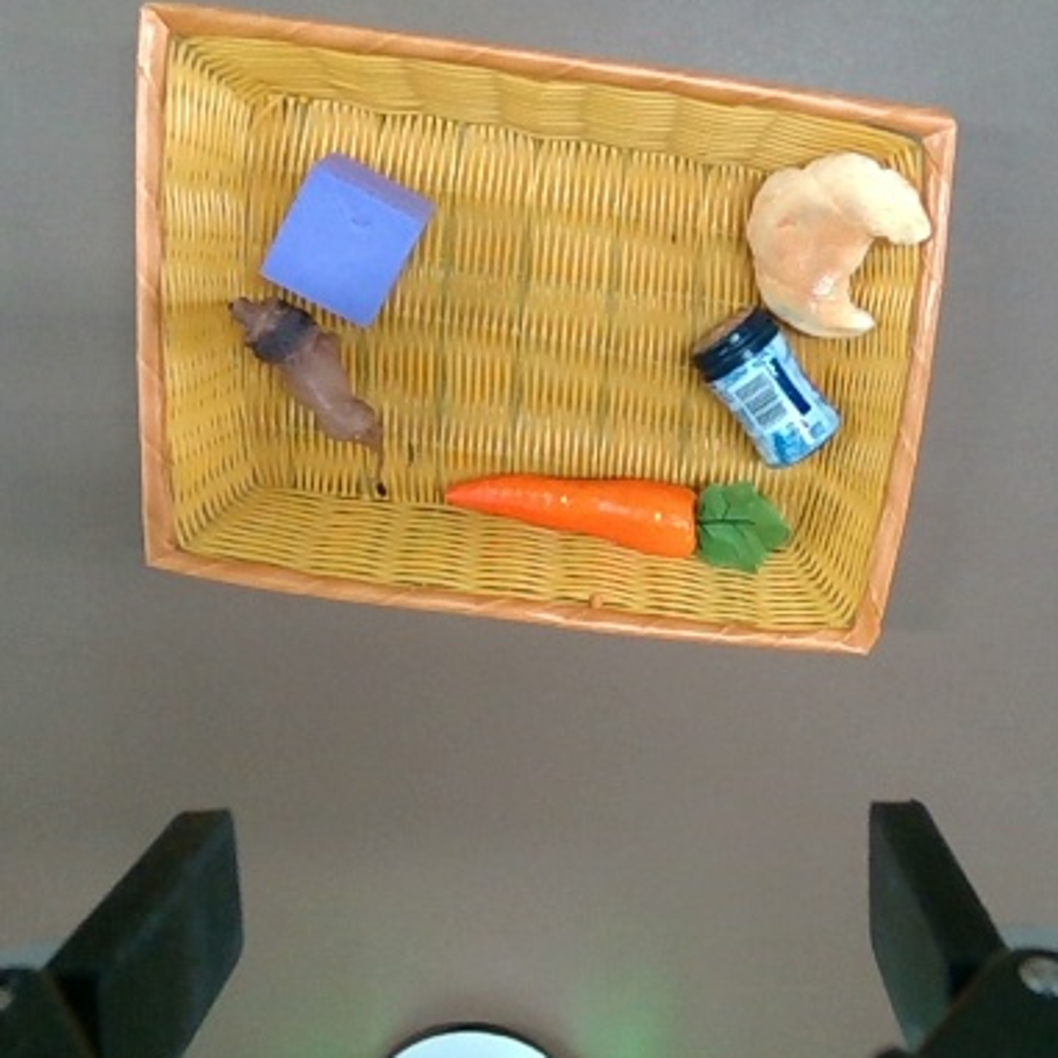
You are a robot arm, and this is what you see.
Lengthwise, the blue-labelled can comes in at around 82 mm.
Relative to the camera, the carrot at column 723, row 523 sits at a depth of 594 mm.
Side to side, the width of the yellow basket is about 397 mm.
